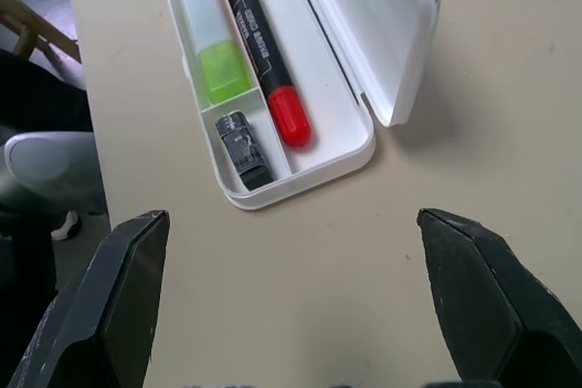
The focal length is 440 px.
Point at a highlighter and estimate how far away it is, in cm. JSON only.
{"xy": [221, 65], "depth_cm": 25.9}
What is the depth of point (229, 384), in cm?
20.4
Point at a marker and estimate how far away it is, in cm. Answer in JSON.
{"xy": [291, 118], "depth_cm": 23.3}
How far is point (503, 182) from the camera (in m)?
0.203
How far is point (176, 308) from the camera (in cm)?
22.6
